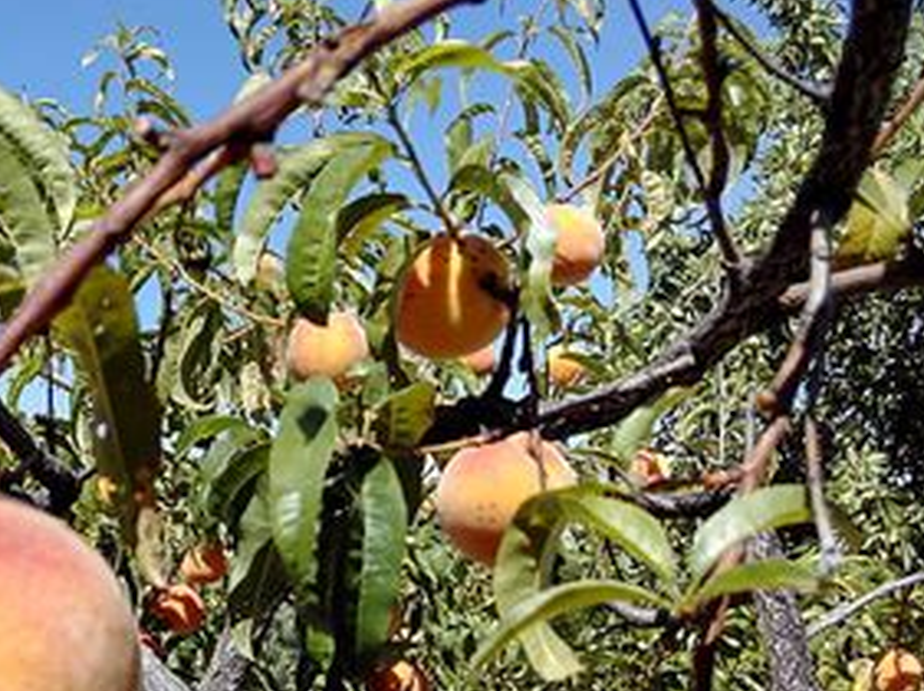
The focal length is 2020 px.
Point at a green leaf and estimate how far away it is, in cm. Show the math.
Pixel: (116, 393)
Edges: (93, 271), (136, 537)
Apparent size = sqrt((136 - 93)^2 + (537 - 271)^2) = 269 px
Physical size ≈ 10.2 cm
Distance from the camera = focal length * physical size / apparent size = 2020 * 10.2 / 269 = 76.6 cm
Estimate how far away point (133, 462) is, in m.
0.783
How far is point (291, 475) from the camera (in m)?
0.969
